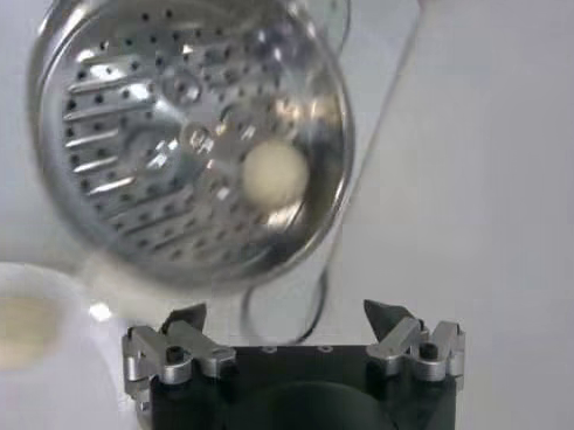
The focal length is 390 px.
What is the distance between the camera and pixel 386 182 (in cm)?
67.1

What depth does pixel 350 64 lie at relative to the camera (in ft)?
2.311

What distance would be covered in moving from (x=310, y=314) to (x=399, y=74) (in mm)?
496

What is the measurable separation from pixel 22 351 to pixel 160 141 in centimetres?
29.5

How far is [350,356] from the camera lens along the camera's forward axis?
0.520 ft

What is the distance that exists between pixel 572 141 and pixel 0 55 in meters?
0.723

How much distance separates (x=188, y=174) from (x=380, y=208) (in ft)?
1.260

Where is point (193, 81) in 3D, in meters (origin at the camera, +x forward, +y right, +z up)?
(0.388, -0.095, 0.135)

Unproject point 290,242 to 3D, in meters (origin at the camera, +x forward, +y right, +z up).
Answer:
(0.398, 0.003, -0.028)

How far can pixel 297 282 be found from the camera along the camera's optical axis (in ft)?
2.045

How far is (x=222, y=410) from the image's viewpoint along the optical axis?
0.128m

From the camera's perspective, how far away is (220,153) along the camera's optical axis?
1.313 feet

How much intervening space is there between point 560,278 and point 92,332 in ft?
1.947

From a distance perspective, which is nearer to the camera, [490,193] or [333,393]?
[333,393]

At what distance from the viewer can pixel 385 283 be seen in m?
0.663

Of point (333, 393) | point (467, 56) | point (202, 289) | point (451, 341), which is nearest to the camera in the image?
point (333, 393)

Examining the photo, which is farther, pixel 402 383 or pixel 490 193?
pixel 490 193

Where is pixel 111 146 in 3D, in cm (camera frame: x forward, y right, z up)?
(35.1, -16.3, 6.3)

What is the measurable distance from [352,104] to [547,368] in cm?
49.4

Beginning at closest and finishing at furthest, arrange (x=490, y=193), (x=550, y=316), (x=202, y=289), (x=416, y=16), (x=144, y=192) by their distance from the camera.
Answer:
(x=202, y=289) → (x=144, y=192) → (x=550, y=316) → (x=490, y=193) → (x=416, y=16)

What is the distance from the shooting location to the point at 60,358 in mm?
442

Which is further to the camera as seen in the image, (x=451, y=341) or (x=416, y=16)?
(x=416, y=16)

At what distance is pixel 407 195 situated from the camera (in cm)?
65.2
